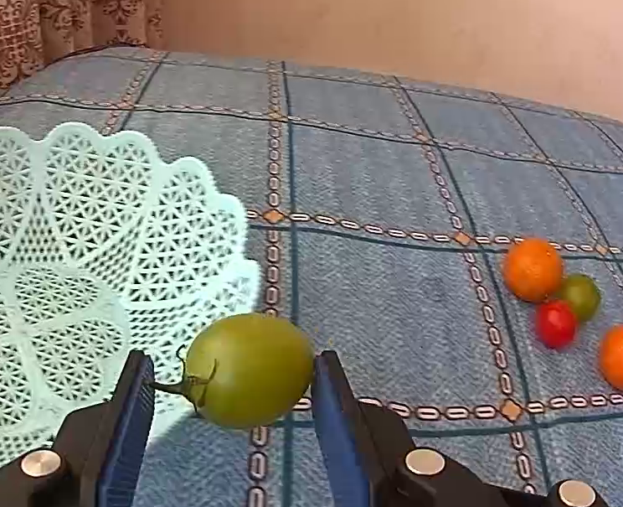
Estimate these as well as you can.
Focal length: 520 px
Query: How much is the distance from the spot at (499, 8) to the spot at (220, 10), in cm? A rough figure will do.
Result: 64
Query: How much is the distance from the spot at (31, 385) to the spot at (295, 166), in cm? A rough figure will do.
Result: 23
Query: How much is the distance from the spot at (258, 39) to the spot at (348, 280), in cm? A rough figure will do.
Result: 95
Query: I want to know how far the spot at (499, 8) is from the camera. (in cm) A rough figure will do.
Result: 105
